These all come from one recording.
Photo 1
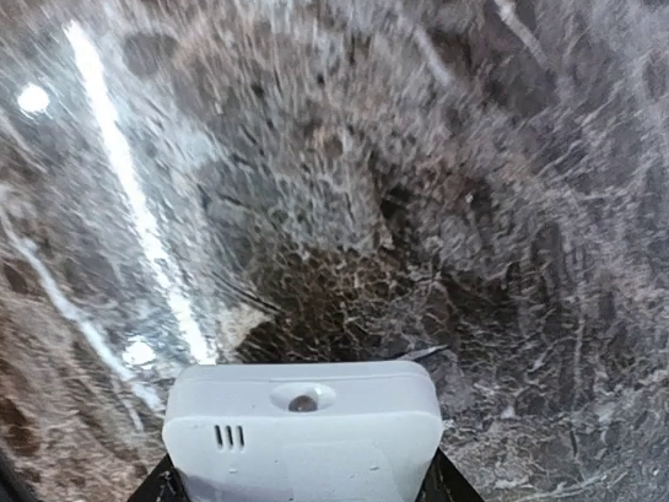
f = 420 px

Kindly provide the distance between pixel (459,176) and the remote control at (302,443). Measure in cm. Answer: About 8.5 cm
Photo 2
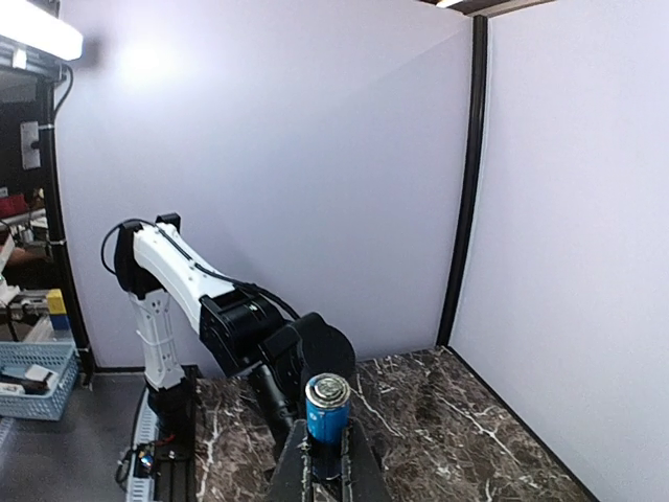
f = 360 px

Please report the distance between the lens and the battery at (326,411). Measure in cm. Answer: About 8.1 cm
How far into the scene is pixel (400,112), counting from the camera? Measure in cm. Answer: About 79.4 cm
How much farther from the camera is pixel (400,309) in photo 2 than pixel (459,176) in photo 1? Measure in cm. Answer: 87.0 cm
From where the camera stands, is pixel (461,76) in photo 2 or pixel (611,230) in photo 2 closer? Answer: Pixel (611,230) in photo 2
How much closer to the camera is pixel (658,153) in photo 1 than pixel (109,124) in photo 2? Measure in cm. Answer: 49.6 cm
